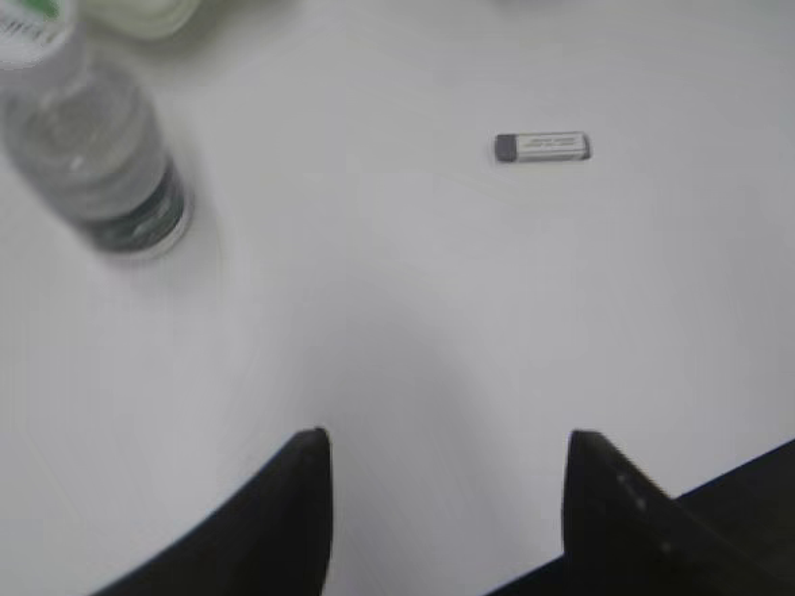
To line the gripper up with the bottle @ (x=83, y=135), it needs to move 0.14 m left.
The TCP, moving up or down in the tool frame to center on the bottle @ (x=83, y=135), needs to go 0.04 m up.
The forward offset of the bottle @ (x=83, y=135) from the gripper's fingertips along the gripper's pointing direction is 0.16 m.
